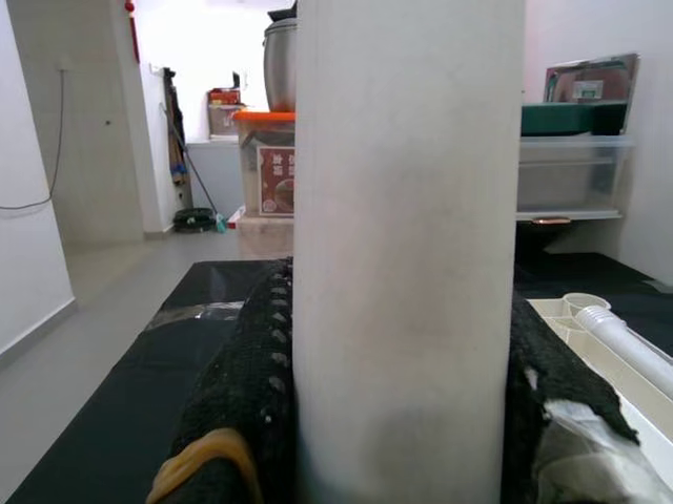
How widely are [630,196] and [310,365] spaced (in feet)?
2.754

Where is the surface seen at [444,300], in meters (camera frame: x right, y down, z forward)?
(0.013, 0.007, 0.056)

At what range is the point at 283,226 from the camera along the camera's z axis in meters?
1.055

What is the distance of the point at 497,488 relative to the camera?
0.065 meters

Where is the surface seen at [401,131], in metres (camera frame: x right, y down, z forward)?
(0.007, -0.015, 0.055)

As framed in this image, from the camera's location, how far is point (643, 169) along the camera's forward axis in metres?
0.703

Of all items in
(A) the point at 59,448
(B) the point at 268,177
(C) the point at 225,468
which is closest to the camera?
(C) the point at 225,468

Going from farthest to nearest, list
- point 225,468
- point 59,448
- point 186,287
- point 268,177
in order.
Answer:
point 268,177 → point 186,287 → point 59,448 → point 225,468

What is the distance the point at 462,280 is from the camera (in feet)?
0.185

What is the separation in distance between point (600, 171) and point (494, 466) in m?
0.813

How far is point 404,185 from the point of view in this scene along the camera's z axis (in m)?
0.055

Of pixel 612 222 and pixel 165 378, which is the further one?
pixel 612 222

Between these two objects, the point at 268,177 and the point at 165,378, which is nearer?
the point at 165,378

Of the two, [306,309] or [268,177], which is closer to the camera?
[306,309]

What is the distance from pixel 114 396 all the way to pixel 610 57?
0.926 m

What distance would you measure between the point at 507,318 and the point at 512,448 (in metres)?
0.020

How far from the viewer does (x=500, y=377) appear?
6.1 centimetres

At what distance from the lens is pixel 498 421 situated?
0.062 m

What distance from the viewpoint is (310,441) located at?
0.061 metres

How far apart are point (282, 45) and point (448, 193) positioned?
106.2 cm

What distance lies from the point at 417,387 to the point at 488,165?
31 millimetres

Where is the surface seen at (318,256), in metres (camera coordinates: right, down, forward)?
(-0.004, 0.001, 0.059)

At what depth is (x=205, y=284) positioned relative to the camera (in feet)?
2.181
